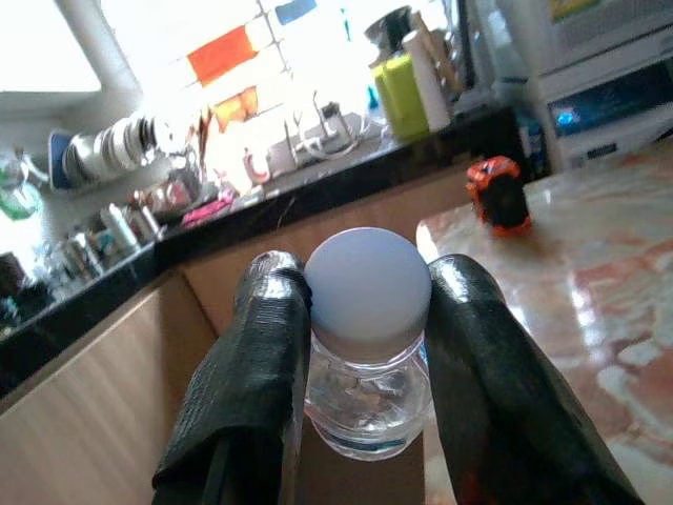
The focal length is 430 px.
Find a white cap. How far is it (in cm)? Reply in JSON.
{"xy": [368, 276], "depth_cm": 9.4}
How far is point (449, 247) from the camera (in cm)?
64.2
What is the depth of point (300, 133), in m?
1.471
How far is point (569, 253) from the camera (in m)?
0.494
